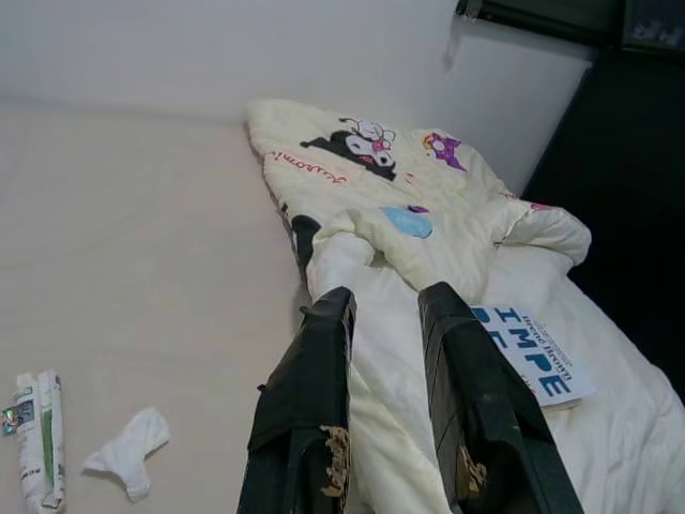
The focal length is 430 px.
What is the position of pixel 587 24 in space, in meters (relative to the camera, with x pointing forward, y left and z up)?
(1.166, -0.661, 0.611)

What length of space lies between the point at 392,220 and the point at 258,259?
8.10 inches

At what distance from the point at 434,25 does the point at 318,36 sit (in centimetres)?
29.3

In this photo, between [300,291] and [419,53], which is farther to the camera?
[419,53]

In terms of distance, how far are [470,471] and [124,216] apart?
0.673 meters

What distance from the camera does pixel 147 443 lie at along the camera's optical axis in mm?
389

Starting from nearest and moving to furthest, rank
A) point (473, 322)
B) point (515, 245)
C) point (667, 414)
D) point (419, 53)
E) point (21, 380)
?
point (473, 322)
point (21, 380)
point (667, 414)
point (515, 245)
point (419, 53)

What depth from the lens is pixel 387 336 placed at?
0.455m

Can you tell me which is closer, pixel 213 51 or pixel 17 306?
pixel 17 306

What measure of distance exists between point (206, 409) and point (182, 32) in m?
0.767

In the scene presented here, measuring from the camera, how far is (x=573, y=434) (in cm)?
49.6

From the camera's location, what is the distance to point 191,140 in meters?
0.886

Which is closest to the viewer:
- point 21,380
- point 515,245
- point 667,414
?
point 21,380

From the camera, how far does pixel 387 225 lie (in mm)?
579

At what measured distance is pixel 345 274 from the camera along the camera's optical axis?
505 millimetres

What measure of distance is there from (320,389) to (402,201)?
2.529 ft

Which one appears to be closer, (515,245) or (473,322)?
(473,322)

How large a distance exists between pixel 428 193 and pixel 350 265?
42.2cm

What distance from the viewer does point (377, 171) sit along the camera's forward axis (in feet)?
2.966

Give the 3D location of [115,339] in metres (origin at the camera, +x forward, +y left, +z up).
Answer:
(0.471, 0.247, -0.097)

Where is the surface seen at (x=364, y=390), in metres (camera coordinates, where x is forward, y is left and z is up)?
(0.378, -0.020, -0.121)

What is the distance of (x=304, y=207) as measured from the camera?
27.63 inches

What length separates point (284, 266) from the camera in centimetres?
64.5
